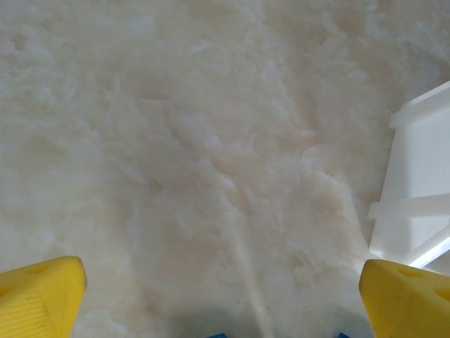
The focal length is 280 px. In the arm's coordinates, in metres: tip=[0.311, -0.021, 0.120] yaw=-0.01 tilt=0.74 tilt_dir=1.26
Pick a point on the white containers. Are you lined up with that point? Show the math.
White containers: pixel (415, 176)
Going straight down, the gripper lands at: (181, 255)
Offset right in the picture ≈ 0.169 m
Offset up in the picture ≈ 0.059 m
Picture right, in the arm's axes = (cos(yaw), sin(yaw)) = (cos(-0.01), sin(-0.01)) = (1.000, -0.010)
Picture up, in the arm's axes = (-sin(yaw), cos(yaw)) = (0.010, 1.000)
Move = offset right × picture right + offset up × picture up = 0.169 × (1.000, -0.010) + 0.059 × (0.010, 1.000) = (0.170, 0.057) m
Goal = tip + move = (0.311, -0.021) + (0.170, 0.057) = (0.481, 0.036) m
Distance to move = √(0.170² + 0.057²) = 0.179 m
Lined up (within 0.02 m)? 0.179 ≥ 0.02, so no
